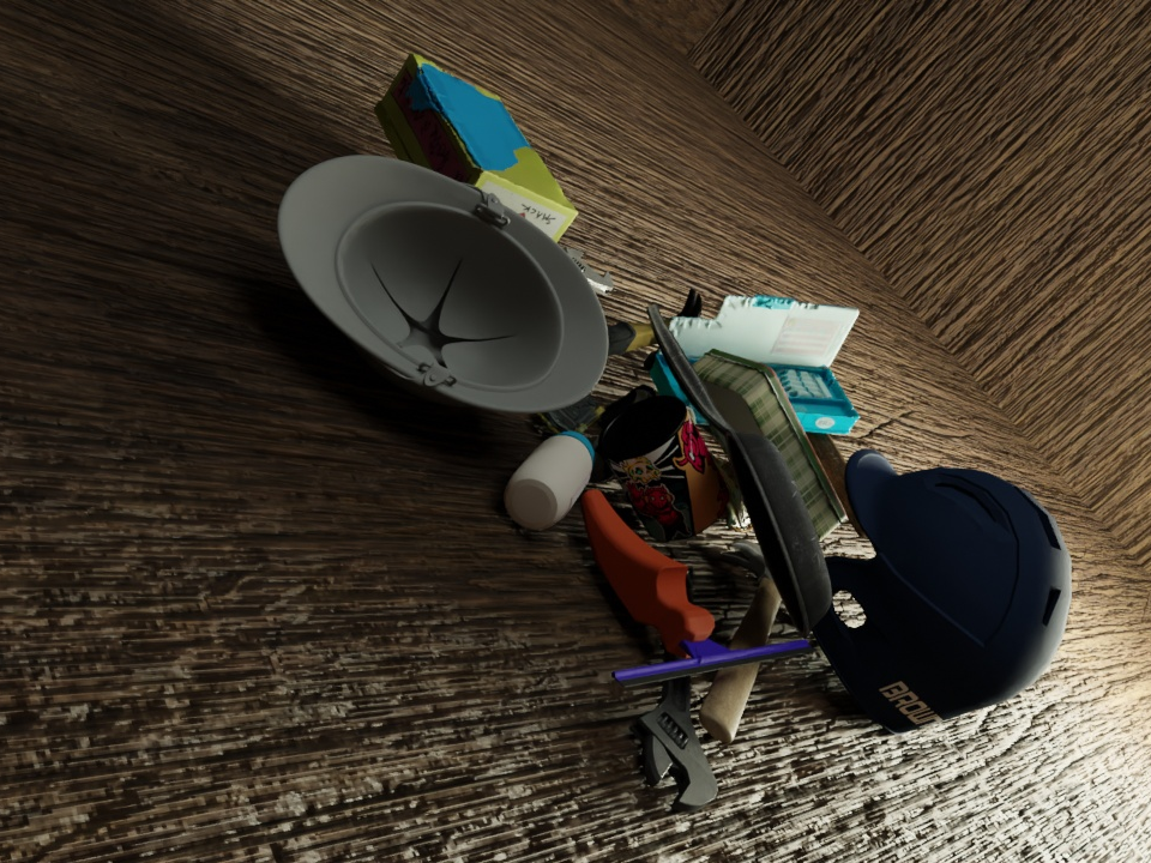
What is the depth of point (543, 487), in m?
0.86
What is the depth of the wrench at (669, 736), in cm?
83.0
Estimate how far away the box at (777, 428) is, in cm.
111.2
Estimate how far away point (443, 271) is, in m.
0.81
